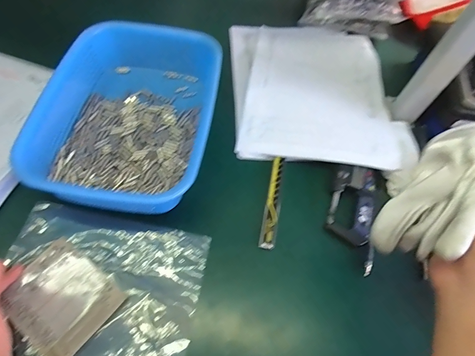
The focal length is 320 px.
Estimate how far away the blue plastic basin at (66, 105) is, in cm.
43.2
